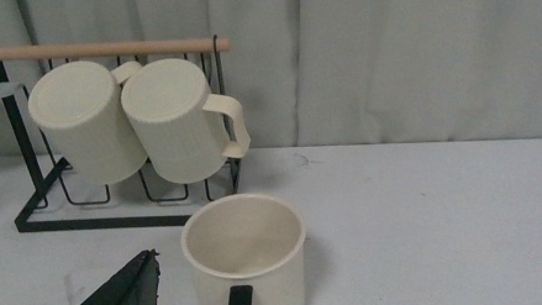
**Question:** Does the cup located at 242,242 lie left or right of the jaws?
**Answer:** Left

**Question:** Compute the depth of the cup located at 242,242 in camera coordinates. [inches]
**Answer:** About 17.2 in

